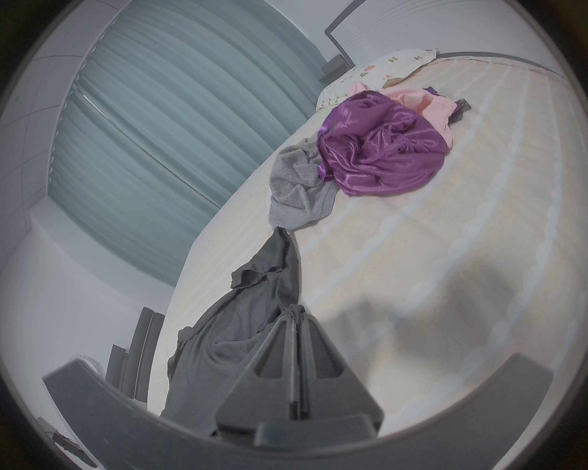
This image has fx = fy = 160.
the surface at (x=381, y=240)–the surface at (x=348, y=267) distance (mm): 51
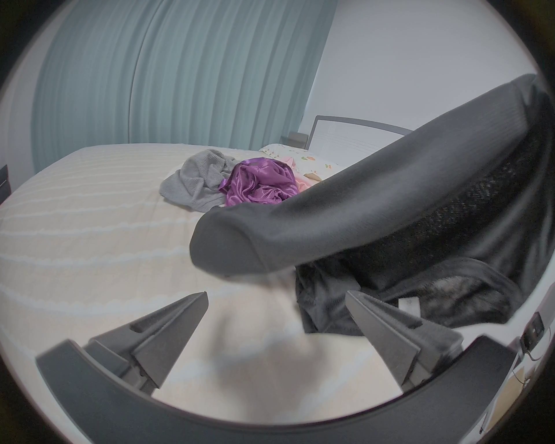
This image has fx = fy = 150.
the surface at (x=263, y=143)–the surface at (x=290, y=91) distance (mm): 626
